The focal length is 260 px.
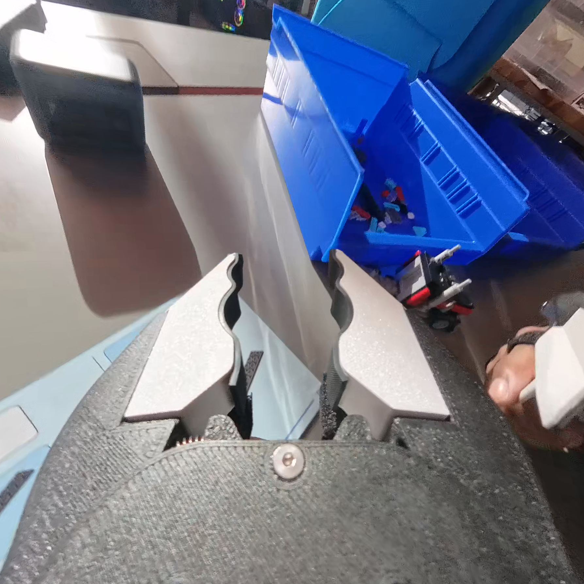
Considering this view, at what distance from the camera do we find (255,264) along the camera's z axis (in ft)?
0.754

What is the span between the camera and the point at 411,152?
0.364m

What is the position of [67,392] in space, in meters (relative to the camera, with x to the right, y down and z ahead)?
(-0.120, 0.054, 0.140)

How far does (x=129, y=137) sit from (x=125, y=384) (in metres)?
0.239

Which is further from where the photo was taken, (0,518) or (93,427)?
(0,518)

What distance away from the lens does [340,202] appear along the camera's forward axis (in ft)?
0.640

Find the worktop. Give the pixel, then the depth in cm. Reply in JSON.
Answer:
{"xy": [177, 181], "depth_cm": 24.2}

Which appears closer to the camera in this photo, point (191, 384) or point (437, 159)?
point (191, 384)

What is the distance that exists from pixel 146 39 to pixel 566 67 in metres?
1.629

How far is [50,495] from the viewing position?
0.050 meters

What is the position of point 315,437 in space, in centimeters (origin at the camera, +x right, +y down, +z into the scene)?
(1.5, 9.7, 17.8)

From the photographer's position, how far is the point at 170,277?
0.194 meters

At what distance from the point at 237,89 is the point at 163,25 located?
159 mm

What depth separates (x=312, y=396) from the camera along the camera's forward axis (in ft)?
0.626

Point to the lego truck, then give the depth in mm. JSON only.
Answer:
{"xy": [430, 289], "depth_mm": 227}

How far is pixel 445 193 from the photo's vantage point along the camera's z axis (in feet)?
1.069

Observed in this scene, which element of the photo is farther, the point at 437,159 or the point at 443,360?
the point at 437,159

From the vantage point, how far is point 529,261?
447 mm

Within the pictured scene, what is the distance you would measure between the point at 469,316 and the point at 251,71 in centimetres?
48.6
